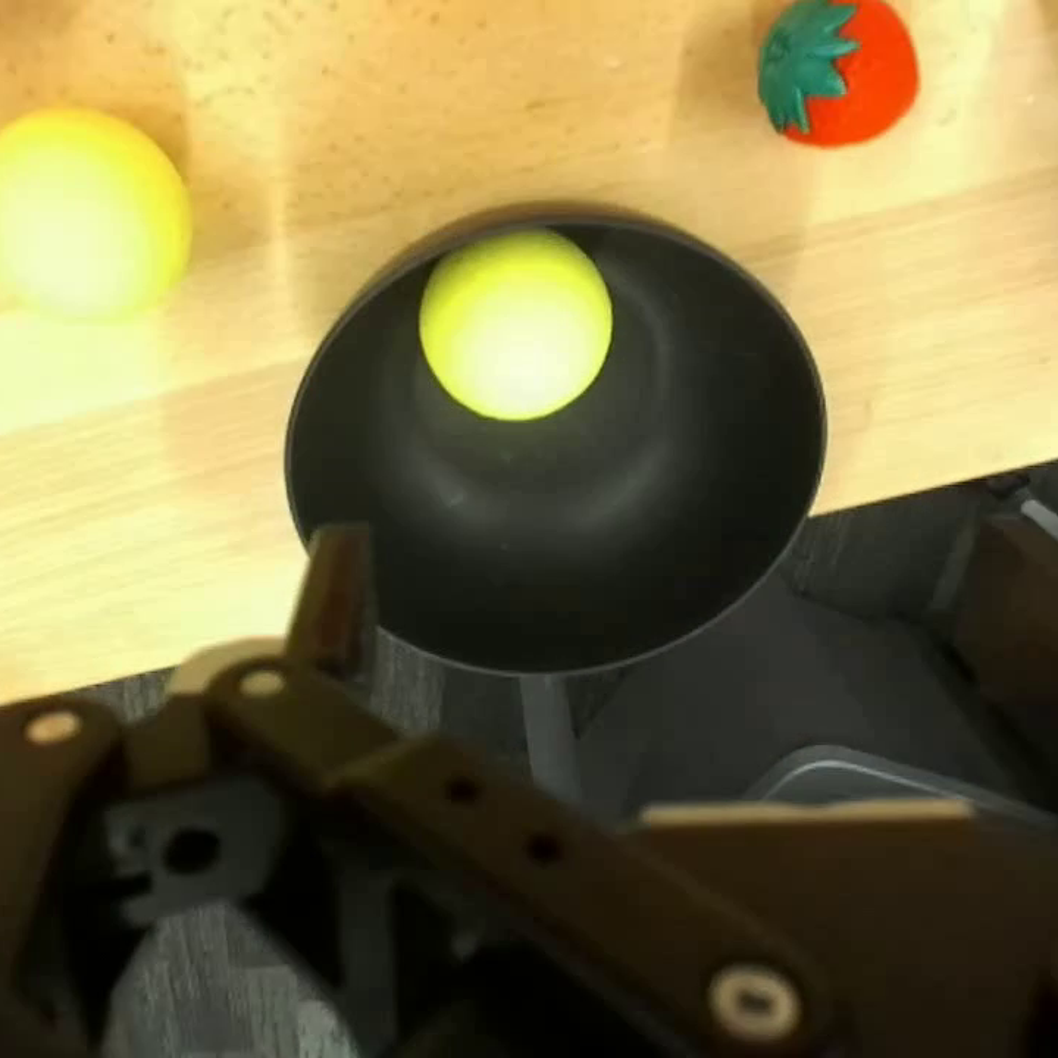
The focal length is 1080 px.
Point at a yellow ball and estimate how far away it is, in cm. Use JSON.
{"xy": [517, 325], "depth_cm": 31.4}
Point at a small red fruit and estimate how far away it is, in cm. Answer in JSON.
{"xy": [867, 77], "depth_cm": 29.3}
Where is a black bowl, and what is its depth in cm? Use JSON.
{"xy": [584, 589], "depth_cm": 40.1}
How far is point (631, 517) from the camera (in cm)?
40.5
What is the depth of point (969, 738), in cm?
145.0
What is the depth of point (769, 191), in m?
0.354
